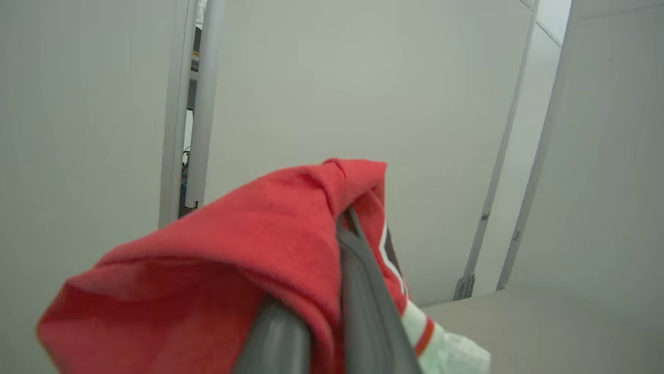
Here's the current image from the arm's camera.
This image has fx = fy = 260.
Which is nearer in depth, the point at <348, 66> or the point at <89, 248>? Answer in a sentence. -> Between the point at <348, 66> and the point at <89, 248>, the lens is nearest to the point at <89, 248>.
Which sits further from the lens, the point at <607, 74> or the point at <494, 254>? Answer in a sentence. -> Between the point at <494, 254> and the point at <607, 74>, the one lying at greater depth is the point at <494, 254>.
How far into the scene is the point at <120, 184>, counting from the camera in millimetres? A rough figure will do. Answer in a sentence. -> The point at <120, 184> has a depth from the camera of 444mm.
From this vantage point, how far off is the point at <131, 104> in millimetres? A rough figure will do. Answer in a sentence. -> The z-distance from the camera to the point at <131, 104> is 427mm.
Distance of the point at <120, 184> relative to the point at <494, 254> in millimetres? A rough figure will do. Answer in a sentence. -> Taking depth into account, the point at <494, 254> and the point at <120, 184> are 1141mm apart.
